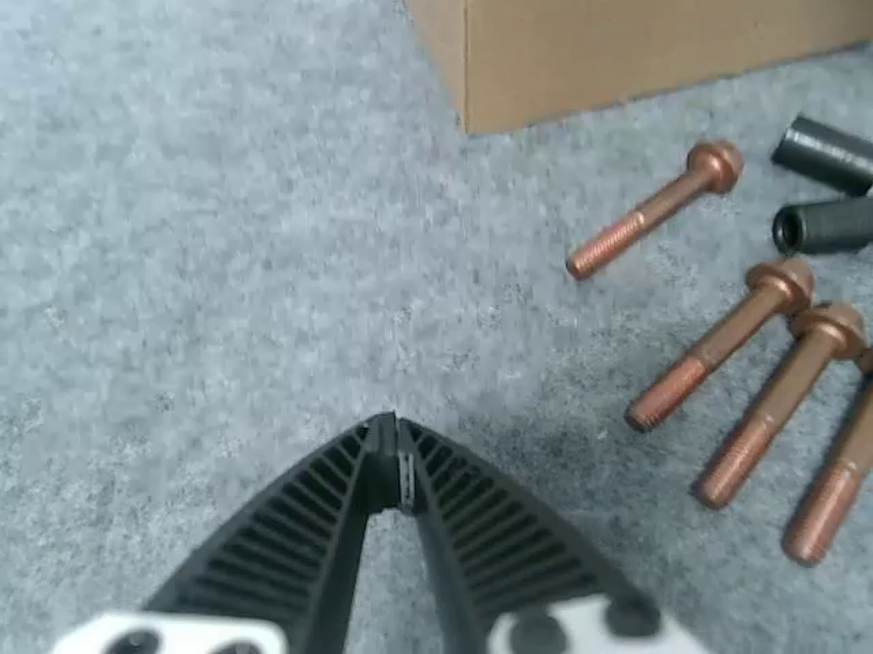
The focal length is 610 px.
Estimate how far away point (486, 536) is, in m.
0.094
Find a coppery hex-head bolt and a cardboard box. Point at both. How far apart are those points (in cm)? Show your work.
Coppery hex-head bolt: pixel (714, 170), depth ≈ 21.8 cm
Cardboard box: pixel (520, 61), depth ≈ 22.3 cm
Difference in the image plane ≈ 7.9 cm
Depth difference = 22.3 − 21.8 = 0.5 cm
Total distance = √(difference in the image plane² + depth difference²) = √(7.9² + 0.5²) = 7.9 cm
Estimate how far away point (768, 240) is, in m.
0.216
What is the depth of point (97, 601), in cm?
16.6
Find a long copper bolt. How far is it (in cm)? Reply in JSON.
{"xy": [816, 523], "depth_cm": 16.1}
